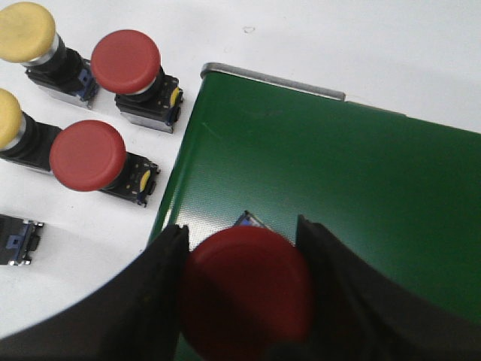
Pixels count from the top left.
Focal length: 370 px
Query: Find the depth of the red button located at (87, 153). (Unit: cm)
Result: approx. 19 centimetres
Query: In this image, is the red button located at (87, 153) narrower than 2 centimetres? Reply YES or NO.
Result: NO
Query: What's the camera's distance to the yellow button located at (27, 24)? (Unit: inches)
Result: approx. 8 inches
